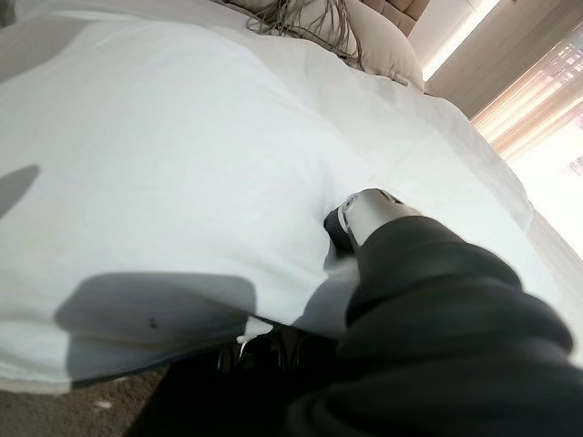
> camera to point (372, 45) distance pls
The z-distance from the camera to point (372, 45) is 115.1 centimetres.
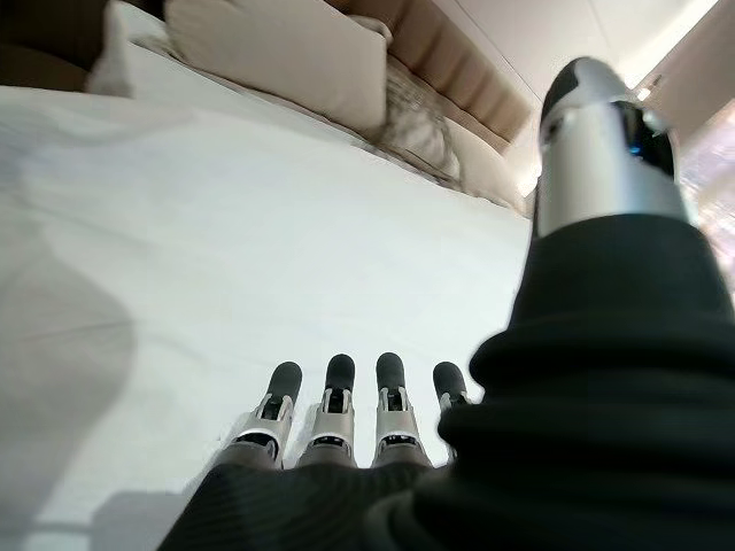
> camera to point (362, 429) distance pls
The z-distance from the camera to point (362, 429) is 22.5 centimetres.
